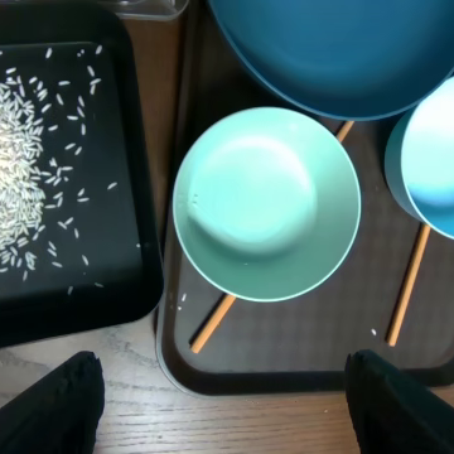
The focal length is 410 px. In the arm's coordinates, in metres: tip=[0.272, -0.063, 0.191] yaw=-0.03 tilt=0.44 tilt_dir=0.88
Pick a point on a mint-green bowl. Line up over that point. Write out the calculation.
Mint-green bowl: at (266, 193)
Going straight down, the gripper lands at: (141, 245)
Gap right in the image ≈ 0.090 m
Gap up in the image ≈ 0.036 m
Image right, in the arm's axes = (cos(yaw), sin(yaw)) = (cos(-0.03), sin(-0.03)) = (1.000, -0.030)
Image up, in the arm's axes = (-sin(yaw), cos(yaw)) = (0.030, 1.000)
Move = gap right · image right + gap up · image up = 0.090 · (1.000, -0.030) + 0.036 · (0.030, 1.000) = (0.091, 0.033) m
New position = tip + move = (0.272, -0.063) + (0.091, 0.033) = (0.363, -0.030) m
Distance to move = √(0.091² + 0.033²) = 0.097 m
Lined up already (within 0.02 m)? 0.097 ≥ 0.02, so no
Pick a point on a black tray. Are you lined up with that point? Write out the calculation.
Black tray: at (29, 314)
Going straight down, the gripper lands at: (141, 245)
Gap right in the image ≈ -0.073 m
Gap up in the image ≈ -0.045 m
Image right, in the arm's axes = (cos(yaw), sin(yaw)) = (cos(-0.03), sin(-0.03)) = (1.000, -0.030)
Image up, in the arm's axes = (-sin(yaw), cos(yaw)) = (0.030, 1.000)
Move = gap right · image right + gap up · image up = -0.073 · (1.000, -0.030) + (-0.045) · (0.030, 1.000) = (-0.074, -0.043) m
New position = tip + move = (0.272, -0.063) + (-0.074, -0.043) = (0.198, -0.106) m
Distance to move = √((-0.074)² + (-0.043)²) = 0.086 m
Lined up (within 0.02 m)? 0.086 ≥ 0.02, so no
